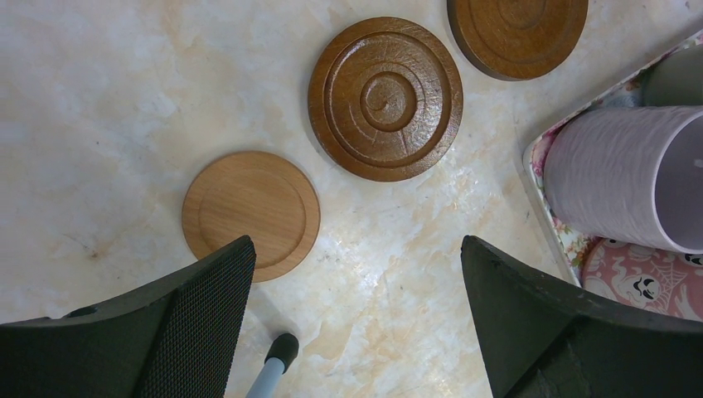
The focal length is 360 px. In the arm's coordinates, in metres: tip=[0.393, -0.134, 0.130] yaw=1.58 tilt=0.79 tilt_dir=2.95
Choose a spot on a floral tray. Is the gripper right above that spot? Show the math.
Floral tray: pixel (623, 94)
Where the gripper would land: (327, 210)
Offset right in the image ~ 0.248 m
Offset up in the image ~ 0.092 m
Image right, in the arm's axes = (cos(yaw), sin(yaw)) = (cos(1.58), sin(1.58)) = (-0.009, 1.000)
Image up, in the arm's axes = (-sin(yaw), cos(yaw)) = (-1.000, -0.009)
Move = offset right * image right + offset up * image up = 0.248 * (-0.009, 1.000) + 0.092 * (-1.000, -0.009) = (-0.094, 0.247) m
Target = tip + move = (0.393, -0.134) + (-0.094, 0.247) = (0.299, 0.113) m
Distance to move = sqrt((-0.094)**2 + 0.247**2) = 0.264 m
Lined up (within 0.02 m)? 0.264 >= 0.02, so no
